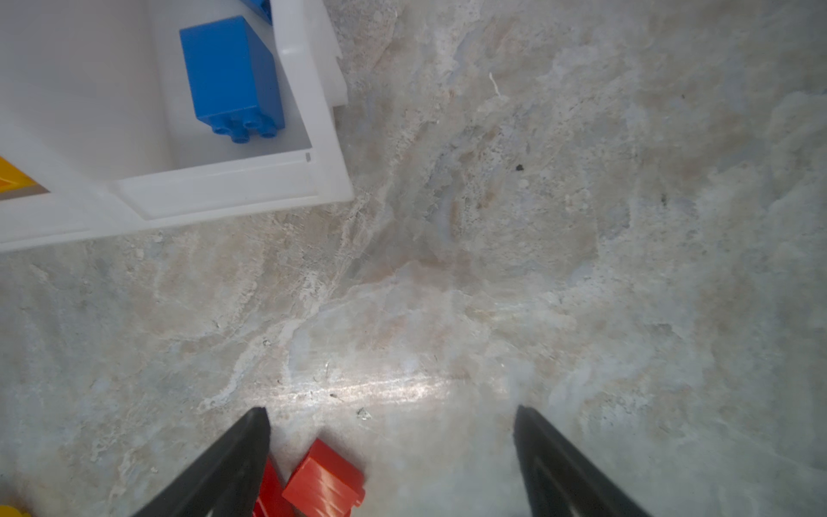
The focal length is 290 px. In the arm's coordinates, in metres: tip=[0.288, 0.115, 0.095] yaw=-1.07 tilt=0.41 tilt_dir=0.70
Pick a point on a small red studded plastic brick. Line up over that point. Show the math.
Small red studded plastic brick: at (323, 490)
Where the gripper would land: (402, 338)
Gap right in the picture ≈ -0.046 m
Gap up in the picture ≈ -0.083 m
Picture right, in the arm's axes = (cos(yaw), sin(yaw)) = (cos(-1.07), sin(-1.07)) = (0.480, -0.877)
Picture up, in the arm's axes = (-sin(yaw), cos(yaw)) = (0.877, 0.480)
Move = gap right × picture right + gap up × picture up = -0.046 × (0.480, -0.877) + (-0.083) × (0.877, 0.480) = (-0.095, 0.001) m
New position = tip + move = (0.288, 0.115) + (-0.095, 0.001) = (0.193, 0.116) m
Distance to move = √((-0.095)² + 0.001²) = 0.095 m
Lined up before moving (within 0.02 m)? 0.095 ≥ 0.02, so no
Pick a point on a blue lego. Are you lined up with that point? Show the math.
Blue lego: at (231, 63)
Where the gripper would land: (402, 338)
Gap right in the picture ≈ -0.077 m
Gap up in the picture ≈ 0.134 m
Picture right, in the arm's axes = (cos(yaw), sin(yaw)) = (cos(-1.07), sin(-1.07)) = (0.480, -0.877)
Picture up, in the arm's axes = (-sin(yaw), cos(yaw)) = (0.877, 0.480)
Move = gap right × picture right + gap up × picture up = -0.077 × (0.480, -0.877) + 0.134 × (0.877, 0.480) = (0.081, 0.132) m
New position = tip + move = (0.288, 0.115) + (0.081, 0.132) = (0.369, 0.247) m
Distance to move = √(0.081² + 0.132²) = 0.155 m
Lined up (within 0.02 m)? 0.155 ≥ 0.02, so no
